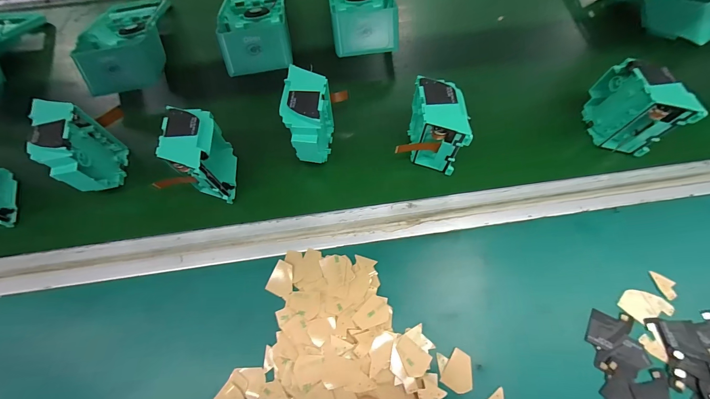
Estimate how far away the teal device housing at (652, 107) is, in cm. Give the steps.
Edge pixels: (592, 140), (683, 84)
Actual size ≈ 11.0 cm
Size in the image = √((683 − 592)² + (140 − 84)²) = 107 px
Focal length ≈ 300 px
Distance from the camera = focal length × actual size ÷ size in the image = 300 × 11.0 ÷ 107 = 30.8 cm
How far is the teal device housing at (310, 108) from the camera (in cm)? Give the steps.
Edge pixels: (306, 69), (305, 161)
Actual size ≈ 9.4 cm
Size in the image = √((306 − 305)² + (161 − 69)²) = 92 px
Distance from the camera = focal length × actual size ÷ size in the image = 300 × 9.4 ÷ 92 = 30.7 cm
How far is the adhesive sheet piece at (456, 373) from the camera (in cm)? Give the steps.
Edge pixels: (456, 347), (456, 393)
Actual size ≈ 3.8 cm
Size in the image = 393 − 347 = 46 px
Distance from the camera = focal length × actual size ÷ size in the image = 300 × 3.8 ÷ 46 = 24.8 cm
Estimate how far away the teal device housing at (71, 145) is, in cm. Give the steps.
Edge pixels: (30, 110), (123, 184)
Actual size ≈ 12.1 cm
Size in the image = √((123 − 30)² + (184 − 110)²) = 119 px
Distance from the camera = focal length × actual size ÷ size in the image = 300 × 12.1 ÷ 119 = 30.5 cm
